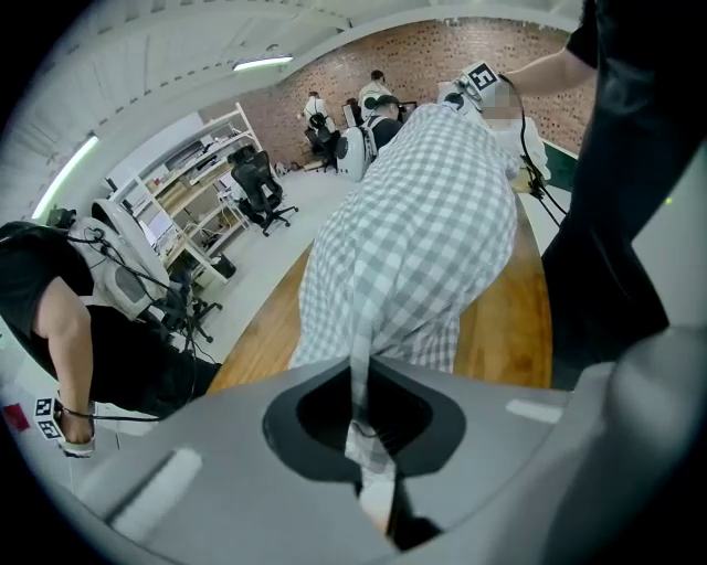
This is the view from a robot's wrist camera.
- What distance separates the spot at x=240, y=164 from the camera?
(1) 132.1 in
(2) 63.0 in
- (2) 63.0 in
